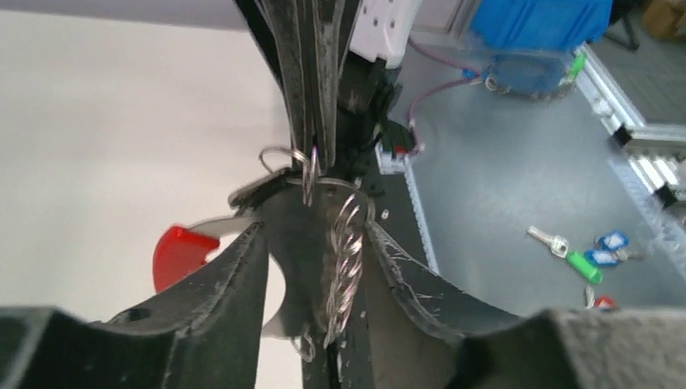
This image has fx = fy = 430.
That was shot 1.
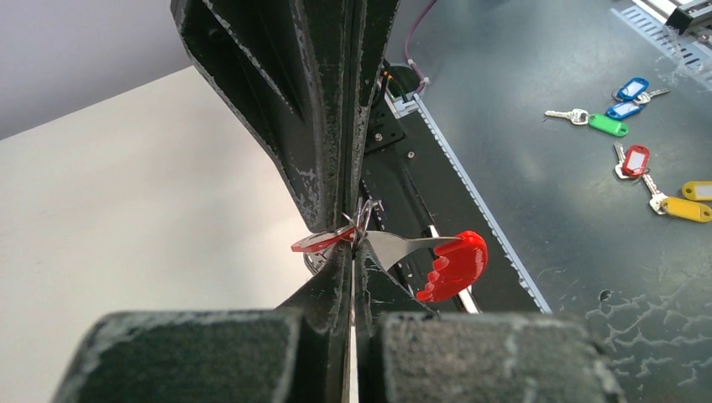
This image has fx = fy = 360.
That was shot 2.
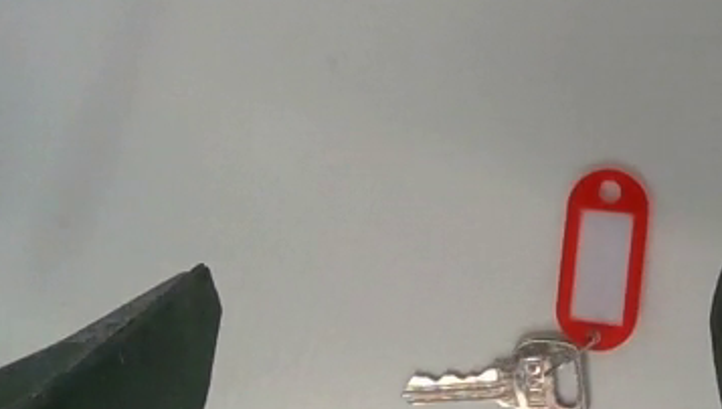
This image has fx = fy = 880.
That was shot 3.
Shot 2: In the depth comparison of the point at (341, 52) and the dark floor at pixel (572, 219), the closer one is the point at (341, 52).
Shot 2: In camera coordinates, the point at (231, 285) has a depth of 459 mm.
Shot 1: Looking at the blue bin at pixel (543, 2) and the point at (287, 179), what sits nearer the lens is the point at (287, 179).
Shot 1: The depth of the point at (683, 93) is 2508 mm.
